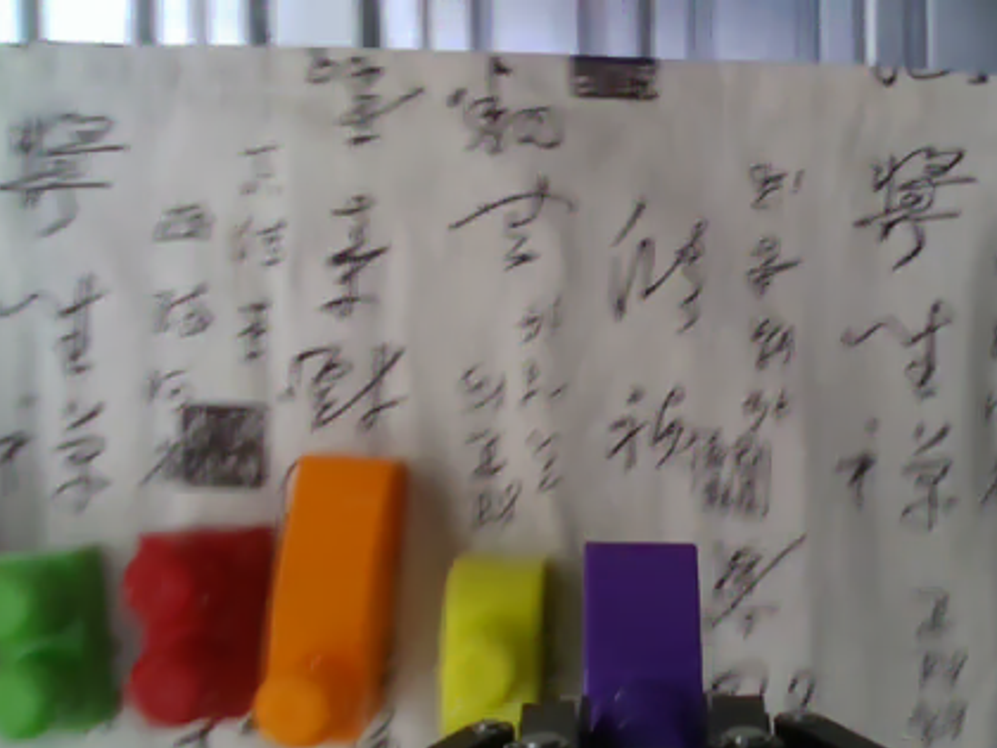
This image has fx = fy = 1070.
The green block at (34, 597) from the orange brick at (340, 537), distance? -> Close to 98 millimeters.
What width must the gripper clear to close on the orange brick at (340, 537)? -> Around 40 millimeters, I'd say.
Longest visible extent of the orange brick at (340, 537)? -> It comes to about 93 millimeters.
How far away from the viewer does the orange brick at (340, 537) sit? -> Approximately 358 millimeters.
